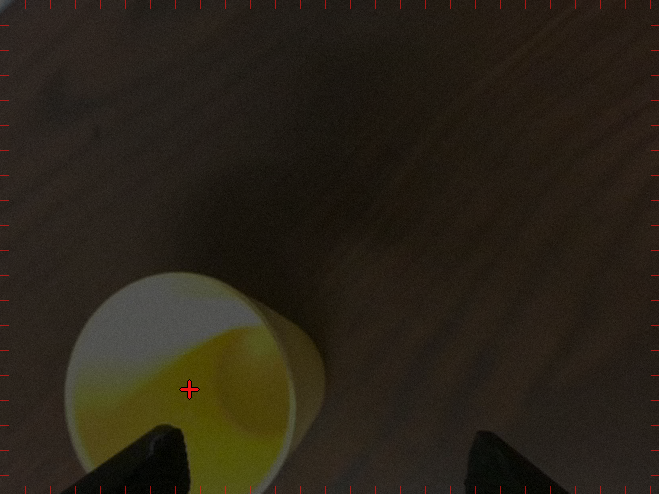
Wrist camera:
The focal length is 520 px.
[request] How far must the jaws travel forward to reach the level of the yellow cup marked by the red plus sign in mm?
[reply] 108 mm
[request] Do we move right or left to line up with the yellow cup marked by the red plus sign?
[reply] Left
